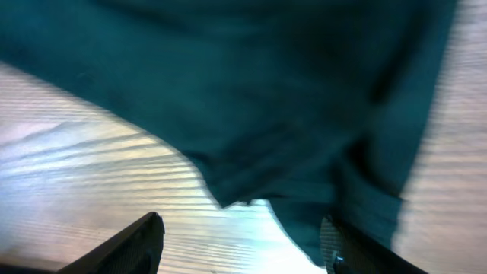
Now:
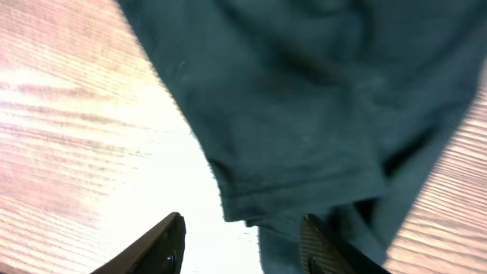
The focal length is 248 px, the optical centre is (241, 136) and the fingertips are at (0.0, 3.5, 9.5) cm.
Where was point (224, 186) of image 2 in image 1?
[206, 173]
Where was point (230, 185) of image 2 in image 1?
[211, 171]
